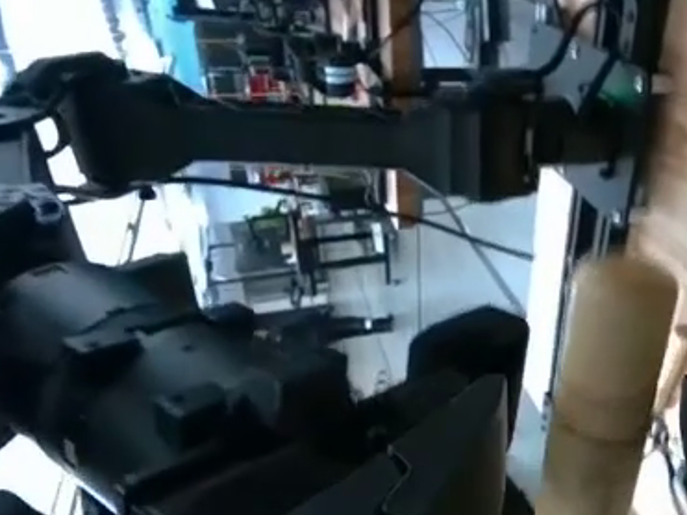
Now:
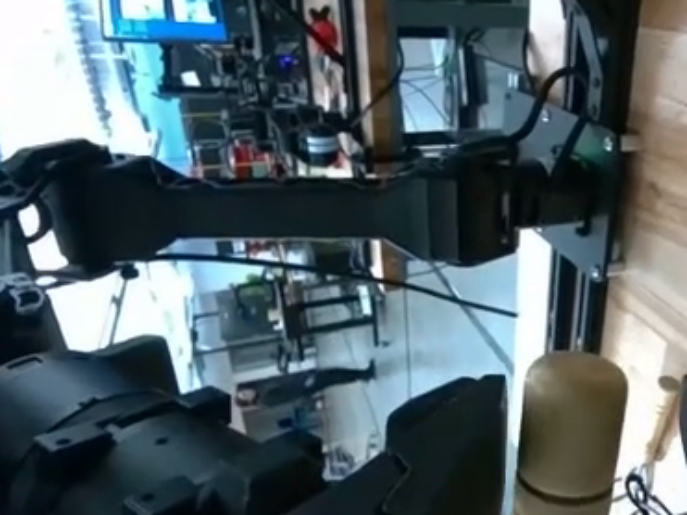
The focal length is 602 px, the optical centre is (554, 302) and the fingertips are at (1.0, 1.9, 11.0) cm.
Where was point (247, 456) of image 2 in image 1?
[276, 362]
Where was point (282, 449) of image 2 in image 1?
[309, 356]
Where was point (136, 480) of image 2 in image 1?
[165, 383]
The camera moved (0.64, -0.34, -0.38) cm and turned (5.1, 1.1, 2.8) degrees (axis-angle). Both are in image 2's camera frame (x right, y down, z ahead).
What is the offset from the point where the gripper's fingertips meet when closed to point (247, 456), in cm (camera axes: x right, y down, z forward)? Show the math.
In image 1: (276, 362)
Lens distortion: too large to triangulate
Depth ≈ 16.7 cm
Right of the camera = (x - centre x) · depth / focal length = (247 - 554) · 16.7 / 602 = -8.5 cm
Down from the camera = (y - centre y) · depth / focal length = (456 - 302) · 16.7 / 602 = 4.3 cm
Offset = (right, down, depth) - fingertips = (-8.5, 4.3, 16.7) - (1.0, 1.9, 11.0) = (-9.5, 2.4, 5.7) cm
Between the fingers? no
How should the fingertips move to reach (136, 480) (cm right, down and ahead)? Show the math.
In image 1: (165, 383)
Lens distortion: too large to triangulate
Depth ≈ 16.2 cm
Right of the camera ≈ -11.4 cm
Down from the camera ≈ 4.9 cm
Offset = (right, down, depth) - fingertips = (-11.4, 4.9, 16.2) - (1.0, 1.9, 11.0) = (-12.4, 3.0, 5.2) cm
Between the fingers? no
